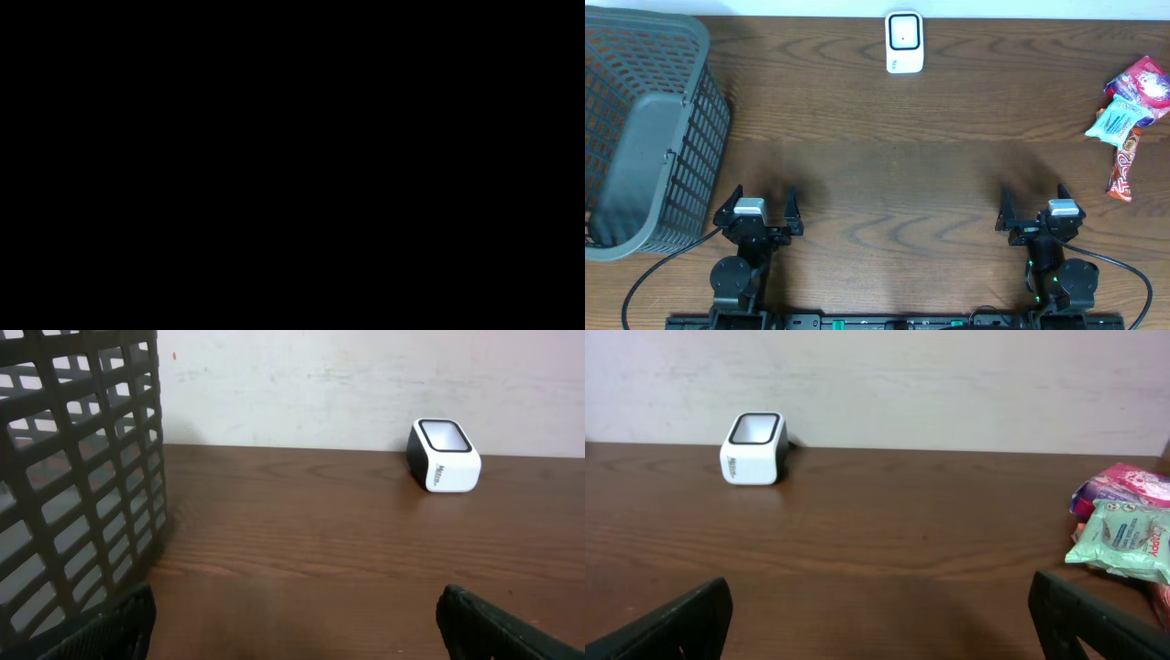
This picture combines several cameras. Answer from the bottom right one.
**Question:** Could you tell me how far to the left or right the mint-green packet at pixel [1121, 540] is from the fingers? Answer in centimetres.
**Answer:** 25.9 centimetres right.

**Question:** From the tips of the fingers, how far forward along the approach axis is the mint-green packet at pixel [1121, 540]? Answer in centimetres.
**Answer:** 19.1 centimetres in the pointing direction.

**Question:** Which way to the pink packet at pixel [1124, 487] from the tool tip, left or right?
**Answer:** That's right.

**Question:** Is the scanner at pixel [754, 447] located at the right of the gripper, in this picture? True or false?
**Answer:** False

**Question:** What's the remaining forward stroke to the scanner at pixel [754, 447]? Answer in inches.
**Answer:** That'd be 14.9 inches.

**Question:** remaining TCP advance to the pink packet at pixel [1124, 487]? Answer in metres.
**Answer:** 0.289 metres.

